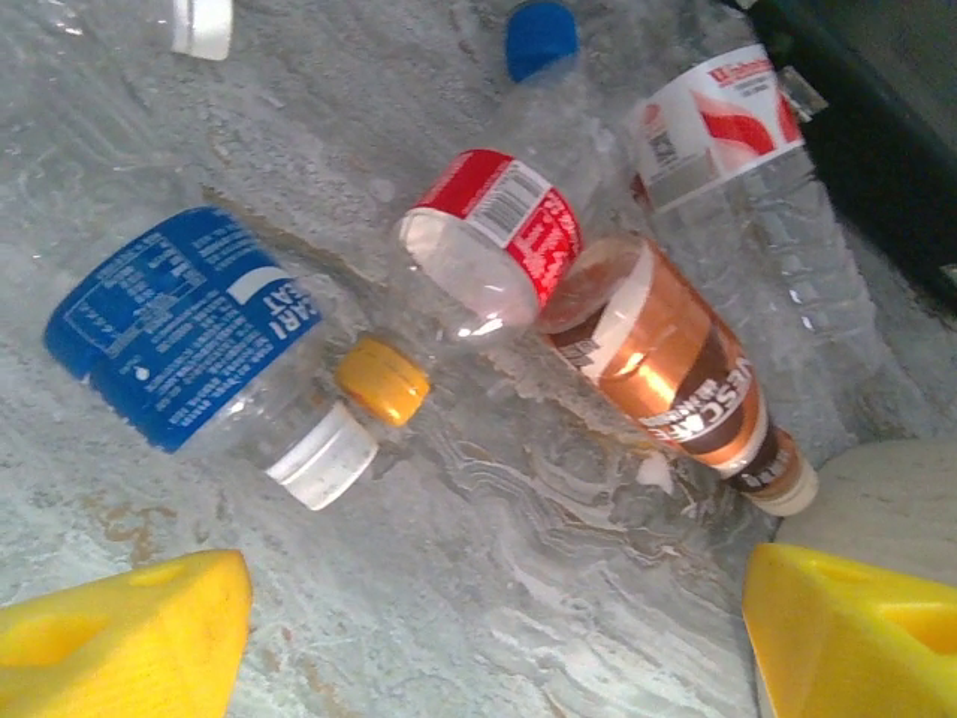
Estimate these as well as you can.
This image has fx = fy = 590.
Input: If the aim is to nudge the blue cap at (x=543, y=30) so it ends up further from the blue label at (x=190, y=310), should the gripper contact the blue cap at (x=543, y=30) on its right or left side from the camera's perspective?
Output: left
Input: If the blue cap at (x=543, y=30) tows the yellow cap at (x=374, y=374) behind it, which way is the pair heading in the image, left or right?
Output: right
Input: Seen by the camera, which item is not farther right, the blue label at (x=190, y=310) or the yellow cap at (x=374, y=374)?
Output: the blue label
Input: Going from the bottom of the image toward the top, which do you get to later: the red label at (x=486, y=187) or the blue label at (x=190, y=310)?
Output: the red label
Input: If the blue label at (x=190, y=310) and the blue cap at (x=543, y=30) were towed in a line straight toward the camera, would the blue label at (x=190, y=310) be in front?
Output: yes
